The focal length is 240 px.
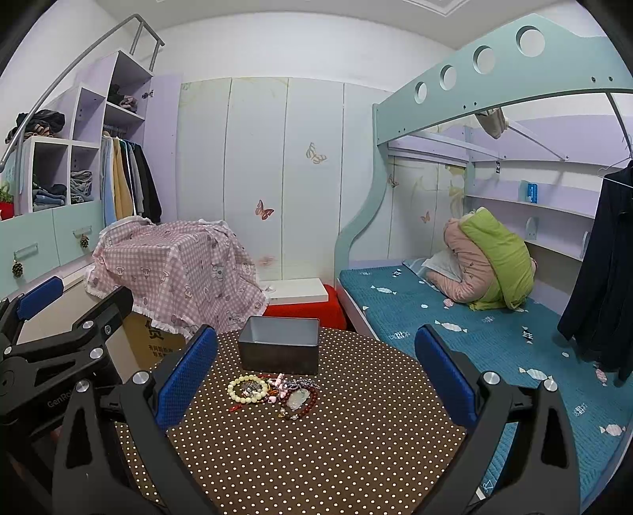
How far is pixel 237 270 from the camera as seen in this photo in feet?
4.64

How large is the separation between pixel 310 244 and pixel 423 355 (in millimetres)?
1605

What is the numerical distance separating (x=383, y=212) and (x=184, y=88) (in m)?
1.73

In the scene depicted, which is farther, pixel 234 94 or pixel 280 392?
pixel 234 94

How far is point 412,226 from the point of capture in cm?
178.3

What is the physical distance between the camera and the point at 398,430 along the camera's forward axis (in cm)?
27.1

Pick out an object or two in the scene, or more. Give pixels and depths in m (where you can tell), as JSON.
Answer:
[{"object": "open grey metal box", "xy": [279, 351], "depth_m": 0.390}, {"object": "pink checked cloth", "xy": [174, 269], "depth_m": 0.825}, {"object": "dark red strand", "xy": [305, 404]}, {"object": "teal bed", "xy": [495, 337], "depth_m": 0.867}]

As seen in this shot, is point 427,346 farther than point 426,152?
No

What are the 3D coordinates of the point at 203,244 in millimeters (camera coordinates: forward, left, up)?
(1097, 544, 63)

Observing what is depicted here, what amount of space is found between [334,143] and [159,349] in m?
1.62

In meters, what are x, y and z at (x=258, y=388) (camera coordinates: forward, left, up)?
(0.355, 0.095, -0.215)

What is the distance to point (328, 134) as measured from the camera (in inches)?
59.54

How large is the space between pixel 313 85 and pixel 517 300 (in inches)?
74.11

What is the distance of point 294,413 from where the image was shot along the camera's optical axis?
1.032ft

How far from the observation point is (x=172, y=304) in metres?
0.81

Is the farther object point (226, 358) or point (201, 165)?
point (201, 165)

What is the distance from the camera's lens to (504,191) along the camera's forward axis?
1358 mm

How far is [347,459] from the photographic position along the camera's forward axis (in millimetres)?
231
